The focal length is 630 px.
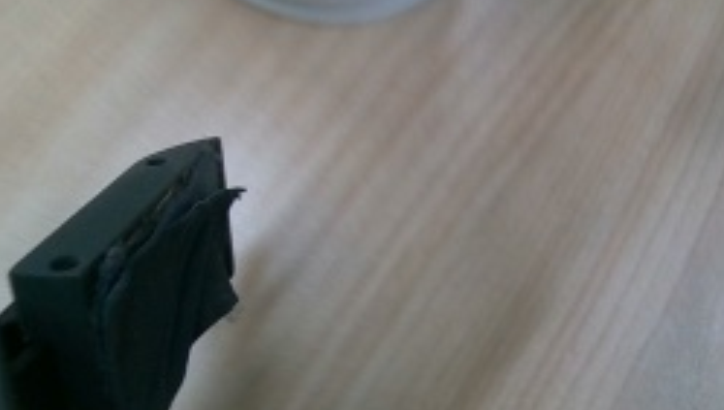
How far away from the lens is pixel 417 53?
0.136 metres

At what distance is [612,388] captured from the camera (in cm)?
11.9

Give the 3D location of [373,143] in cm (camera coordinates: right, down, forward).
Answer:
(0.3, -1.3, 13.0)

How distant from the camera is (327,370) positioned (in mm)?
118

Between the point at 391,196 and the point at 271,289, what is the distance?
29mm

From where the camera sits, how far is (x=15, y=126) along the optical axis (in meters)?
0.128

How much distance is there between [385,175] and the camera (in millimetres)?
128

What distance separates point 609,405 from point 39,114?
4.87 inches

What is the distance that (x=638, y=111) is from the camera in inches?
5.31

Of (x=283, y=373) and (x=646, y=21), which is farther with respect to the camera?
(x=646, y=21)

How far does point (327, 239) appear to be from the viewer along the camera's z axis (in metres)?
0.124

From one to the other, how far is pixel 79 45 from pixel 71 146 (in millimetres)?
22

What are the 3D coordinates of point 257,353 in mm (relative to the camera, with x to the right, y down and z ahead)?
(-18, 27, 119)

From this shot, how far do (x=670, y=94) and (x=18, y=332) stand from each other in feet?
0.429

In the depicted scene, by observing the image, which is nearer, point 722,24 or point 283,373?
point 283,373

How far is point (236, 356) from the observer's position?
118 mm

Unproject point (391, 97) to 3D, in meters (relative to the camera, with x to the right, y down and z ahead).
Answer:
(0.006, -0.023, 0.133)

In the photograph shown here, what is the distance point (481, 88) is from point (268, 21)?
0.048m

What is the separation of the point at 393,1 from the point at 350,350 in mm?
73

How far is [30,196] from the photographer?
0.125 meters
